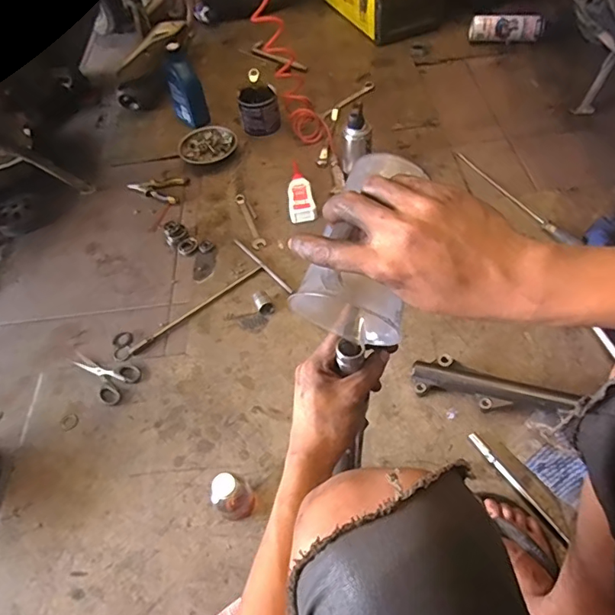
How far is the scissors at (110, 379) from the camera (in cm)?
90.1
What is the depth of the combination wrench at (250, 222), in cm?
112.7
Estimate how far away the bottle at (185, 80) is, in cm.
133.0
